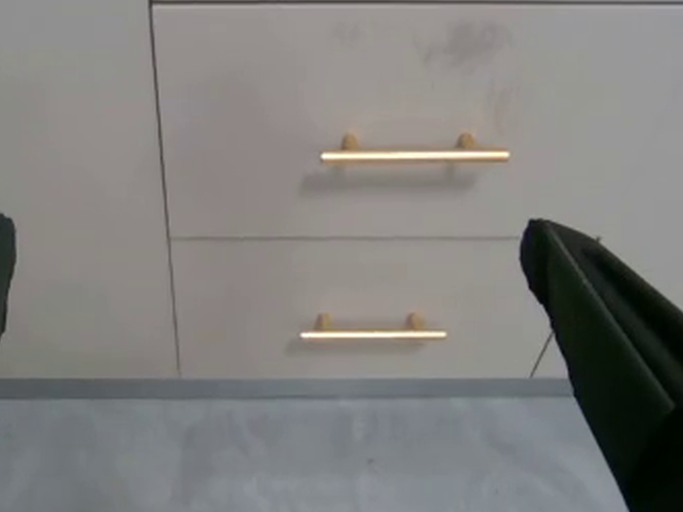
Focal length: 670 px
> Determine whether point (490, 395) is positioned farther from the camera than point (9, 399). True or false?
true
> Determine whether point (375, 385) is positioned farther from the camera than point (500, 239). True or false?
true
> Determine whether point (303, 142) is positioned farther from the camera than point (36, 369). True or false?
false
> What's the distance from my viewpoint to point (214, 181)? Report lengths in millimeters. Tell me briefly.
I'd estimate 617 millimeters.
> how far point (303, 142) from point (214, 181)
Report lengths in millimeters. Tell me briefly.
~90 millimeters
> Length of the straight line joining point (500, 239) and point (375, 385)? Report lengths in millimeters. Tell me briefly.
Approximately 269 millimeters.
